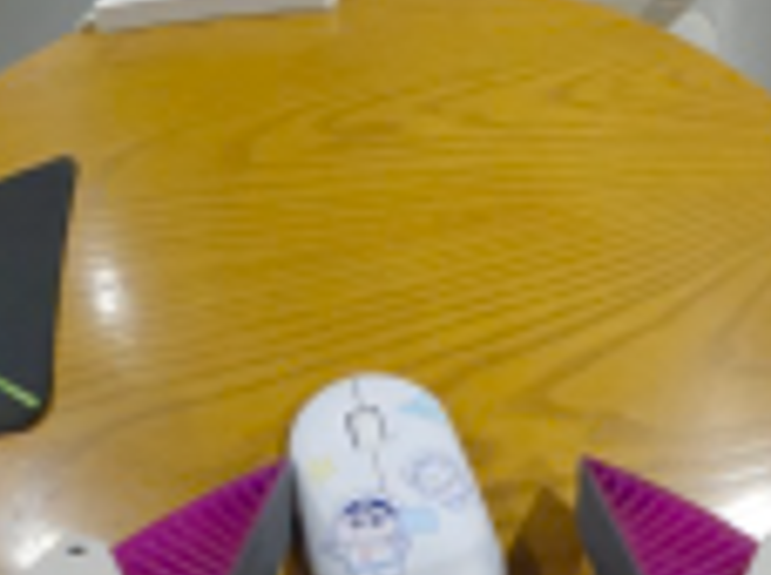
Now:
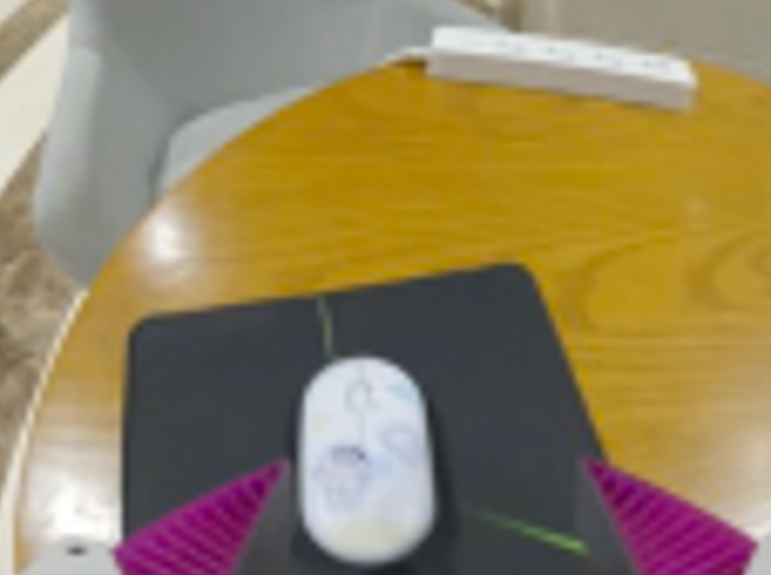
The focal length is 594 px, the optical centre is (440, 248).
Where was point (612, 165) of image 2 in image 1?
[209, 66]
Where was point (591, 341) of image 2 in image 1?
[96, 210]
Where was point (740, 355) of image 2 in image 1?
[247, 207]
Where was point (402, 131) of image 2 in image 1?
[51, 79]
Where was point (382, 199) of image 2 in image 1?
[9, 132]
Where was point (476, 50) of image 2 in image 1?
[129, 0]
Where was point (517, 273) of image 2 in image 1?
[64, 165]
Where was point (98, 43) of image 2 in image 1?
out of view
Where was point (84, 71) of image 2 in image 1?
out of view
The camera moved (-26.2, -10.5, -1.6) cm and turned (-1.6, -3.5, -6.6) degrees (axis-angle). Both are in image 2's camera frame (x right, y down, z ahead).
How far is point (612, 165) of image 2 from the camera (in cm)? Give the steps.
In image 1: (209, 66)
Lens distortion: too large to triangulate
Estimated depth ≈ 43.2 cm
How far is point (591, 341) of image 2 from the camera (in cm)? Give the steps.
In image 1: (96, 210)
Lens distortion: too large to triangulate
Estimated depth ≈ 32.7 cm
